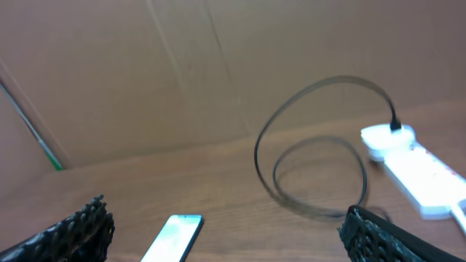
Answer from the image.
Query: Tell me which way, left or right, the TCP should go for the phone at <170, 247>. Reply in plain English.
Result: From the hand's current position, the phone at <170, 247> is to the left.
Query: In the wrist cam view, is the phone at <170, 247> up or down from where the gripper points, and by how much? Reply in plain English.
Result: In the end effector frame, the vertical misalignment between the approach axis and the phone at <170, 247> is 10.1 inches down.
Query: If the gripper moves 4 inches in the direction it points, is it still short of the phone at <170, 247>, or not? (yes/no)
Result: yes
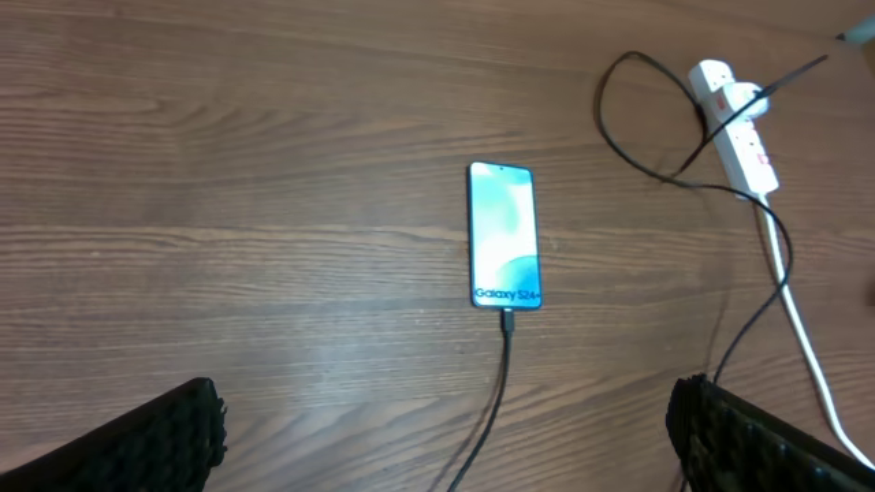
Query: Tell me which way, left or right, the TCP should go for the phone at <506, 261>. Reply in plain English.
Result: From the hand's current position, the phone at <506, 261> is to the right.
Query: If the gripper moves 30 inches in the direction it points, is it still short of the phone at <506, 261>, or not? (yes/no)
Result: no
